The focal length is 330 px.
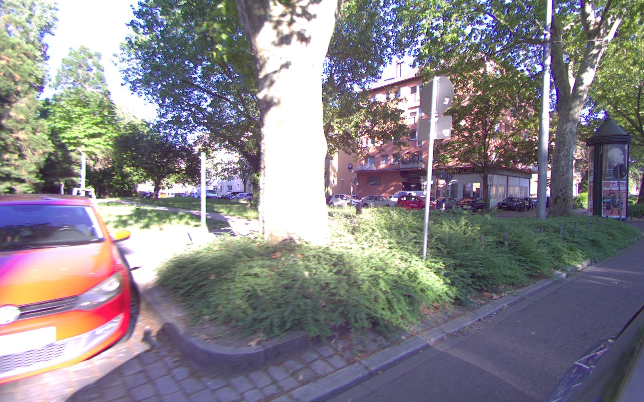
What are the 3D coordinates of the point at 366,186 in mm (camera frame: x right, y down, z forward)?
(7124, -1549, 48340)

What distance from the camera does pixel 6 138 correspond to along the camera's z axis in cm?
2439

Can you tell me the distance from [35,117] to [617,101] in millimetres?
50089

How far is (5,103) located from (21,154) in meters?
4.71

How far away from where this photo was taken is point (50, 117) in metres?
12.6

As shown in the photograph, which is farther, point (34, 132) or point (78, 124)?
point (34, 132)

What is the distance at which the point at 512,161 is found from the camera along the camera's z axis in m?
36.9

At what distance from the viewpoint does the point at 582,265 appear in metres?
7.47

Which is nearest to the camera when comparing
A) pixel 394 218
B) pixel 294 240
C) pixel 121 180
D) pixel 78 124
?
pixel 294 240

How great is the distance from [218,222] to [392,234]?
30.4 ft

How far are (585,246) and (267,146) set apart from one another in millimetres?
8929

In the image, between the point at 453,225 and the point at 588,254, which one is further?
the point at 588,254

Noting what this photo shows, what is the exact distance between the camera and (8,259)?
276 cm

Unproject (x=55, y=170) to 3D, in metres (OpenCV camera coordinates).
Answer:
(-26.86, -2.64, 34.11)

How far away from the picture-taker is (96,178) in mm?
46133

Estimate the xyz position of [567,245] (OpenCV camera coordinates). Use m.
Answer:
(6.18, 1.15, 8.26)

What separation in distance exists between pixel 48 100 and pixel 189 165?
94.6 feet

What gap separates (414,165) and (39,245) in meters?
41.2

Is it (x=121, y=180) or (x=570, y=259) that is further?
(x=121, y=180)

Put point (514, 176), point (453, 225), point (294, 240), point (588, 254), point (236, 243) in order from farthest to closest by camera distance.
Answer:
point (514, 176), point (588, 254), point (453, 225), point (236, 243), point (294, 240)

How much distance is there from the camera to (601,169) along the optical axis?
630 inches

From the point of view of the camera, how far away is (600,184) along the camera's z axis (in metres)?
16.0

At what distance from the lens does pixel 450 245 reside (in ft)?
18.7
